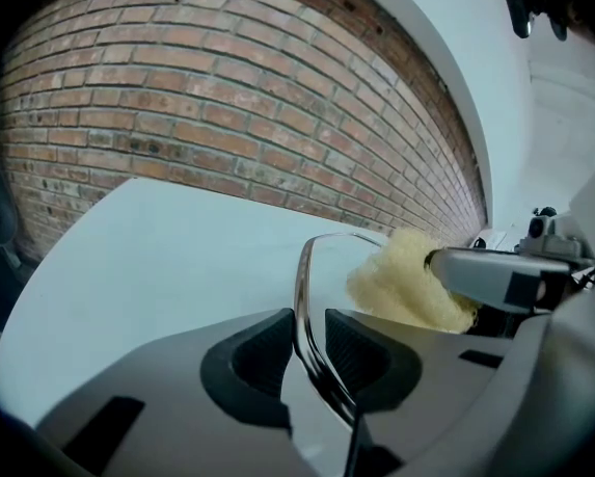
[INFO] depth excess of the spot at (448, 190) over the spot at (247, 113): 39 centimetres
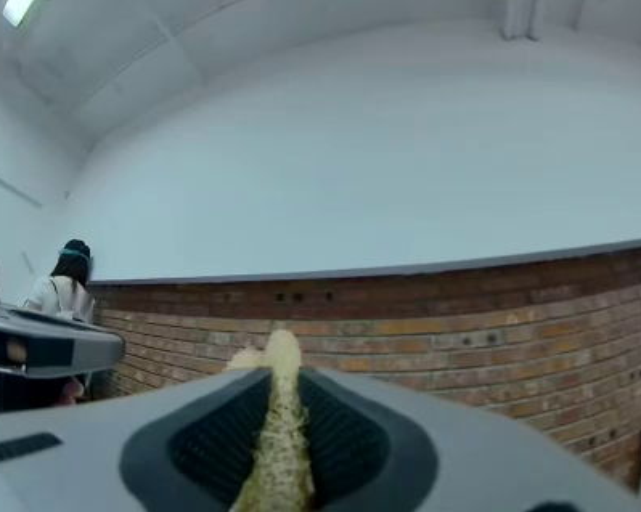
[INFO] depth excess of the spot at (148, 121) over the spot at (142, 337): 56 centimetres
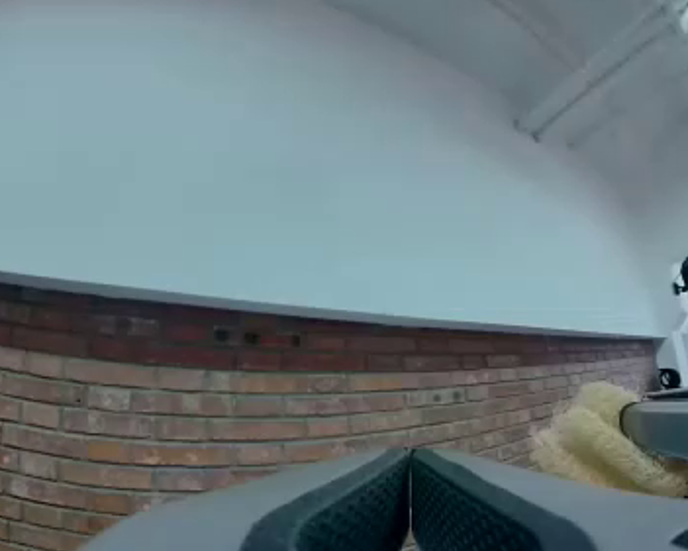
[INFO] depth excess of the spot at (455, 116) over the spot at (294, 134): 43 centimetres
